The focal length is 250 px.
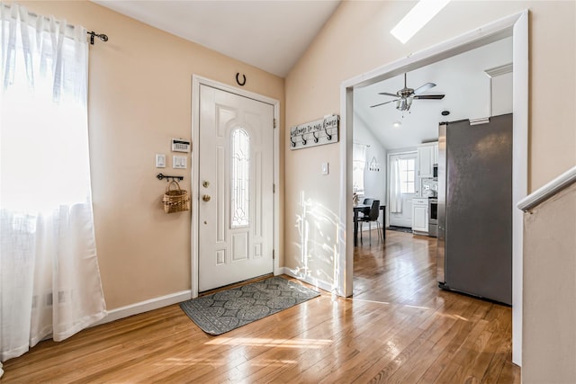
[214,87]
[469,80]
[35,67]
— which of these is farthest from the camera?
[469,80]

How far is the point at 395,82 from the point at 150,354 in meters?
5.53

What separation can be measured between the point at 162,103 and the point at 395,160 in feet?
21.8

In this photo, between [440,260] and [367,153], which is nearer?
[440,260]

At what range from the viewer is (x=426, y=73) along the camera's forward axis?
178 inches

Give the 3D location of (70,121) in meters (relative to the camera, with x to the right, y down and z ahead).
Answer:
(-1.59, -0.51, 1.86)

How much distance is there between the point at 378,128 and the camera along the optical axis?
22.4ft

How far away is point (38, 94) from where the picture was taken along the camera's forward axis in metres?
1.74

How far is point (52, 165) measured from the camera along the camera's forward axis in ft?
5.87

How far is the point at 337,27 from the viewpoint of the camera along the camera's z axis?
2.69 m

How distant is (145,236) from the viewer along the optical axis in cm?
230

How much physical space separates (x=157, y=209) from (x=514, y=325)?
283cm

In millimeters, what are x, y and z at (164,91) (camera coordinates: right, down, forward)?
(-1164, -948, 2393)

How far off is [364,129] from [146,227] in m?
6.01

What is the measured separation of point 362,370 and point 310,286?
1385mm

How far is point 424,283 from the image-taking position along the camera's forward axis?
2.98 meters

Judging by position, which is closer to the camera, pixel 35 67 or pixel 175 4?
pixel 35 67

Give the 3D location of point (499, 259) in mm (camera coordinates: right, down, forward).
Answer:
(2054, 657, 2475)

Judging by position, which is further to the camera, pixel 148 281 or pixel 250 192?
pixel 250 192

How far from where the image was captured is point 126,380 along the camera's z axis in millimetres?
1476

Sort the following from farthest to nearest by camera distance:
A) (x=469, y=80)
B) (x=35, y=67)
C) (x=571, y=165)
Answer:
(x=469, y=80) > (x=35, y=67) > (x=571, y=165)

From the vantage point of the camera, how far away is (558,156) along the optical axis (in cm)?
146

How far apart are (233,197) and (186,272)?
0.91 meters
